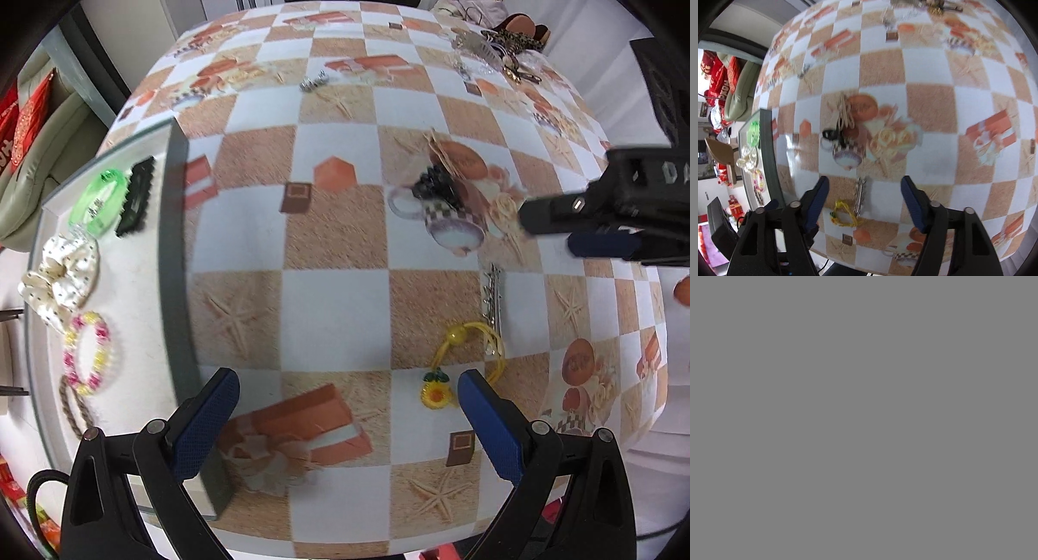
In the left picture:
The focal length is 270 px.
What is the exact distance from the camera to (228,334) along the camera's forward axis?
0.154 m

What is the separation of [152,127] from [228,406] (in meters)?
0.228

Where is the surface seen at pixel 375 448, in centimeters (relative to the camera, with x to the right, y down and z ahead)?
(1.7, 9.6, 14.6)

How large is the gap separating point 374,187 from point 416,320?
0.096 metres

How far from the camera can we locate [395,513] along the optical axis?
0.437 ft

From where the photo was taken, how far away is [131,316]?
0.146 meters

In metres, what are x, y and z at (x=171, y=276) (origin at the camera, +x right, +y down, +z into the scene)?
(-0.109, -0.011, 0.138)

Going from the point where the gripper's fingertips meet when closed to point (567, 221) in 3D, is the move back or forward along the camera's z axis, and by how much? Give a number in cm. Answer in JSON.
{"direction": "back", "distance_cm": 4.6}

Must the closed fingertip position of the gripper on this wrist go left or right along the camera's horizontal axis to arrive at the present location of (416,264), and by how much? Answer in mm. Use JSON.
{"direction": "right", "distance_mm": 45}

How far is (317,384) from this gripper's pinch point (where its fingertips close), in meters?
0.034

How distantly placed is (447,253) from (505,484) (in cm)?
18.5

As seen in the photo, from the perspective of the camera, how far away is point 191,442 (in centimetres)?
6.6

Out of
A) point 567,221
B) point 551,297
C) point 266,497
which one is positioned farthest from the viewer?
point 551,297

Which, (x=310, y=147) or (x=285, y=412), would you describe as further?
(x=310, y=147)

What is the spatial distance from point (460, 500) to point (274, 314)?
186 mm

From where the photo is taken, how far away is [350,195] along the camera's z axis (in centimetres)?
17.5

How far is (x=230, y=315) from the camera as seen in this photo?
157 mm

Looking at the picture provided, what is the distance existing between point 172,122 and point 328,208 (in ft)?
0.505

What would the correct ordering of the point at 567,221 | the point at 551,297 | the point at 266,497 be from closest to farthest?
the point at 567,221 → the point at 266,497 → the point at 551,297

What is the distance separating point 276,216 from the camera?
17.0 cm

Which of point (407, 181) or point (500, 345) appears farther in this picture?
point (407, 181)

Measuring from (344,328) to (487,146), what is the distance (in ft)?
0.684

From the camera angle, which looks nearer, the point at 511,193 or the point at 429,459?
the point at 429,459

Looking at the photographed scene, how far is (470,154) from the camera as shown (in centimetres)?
19.0

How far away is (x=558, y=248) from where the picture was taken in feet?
0.590

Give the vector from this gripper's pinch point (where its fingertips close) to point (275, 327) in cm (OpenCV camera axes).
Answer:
(-4.4, -1.5, 2.6)

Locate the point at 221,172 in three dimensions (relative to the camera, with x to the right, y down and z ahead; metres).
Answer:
(-0.099, -0.096, 0.176)
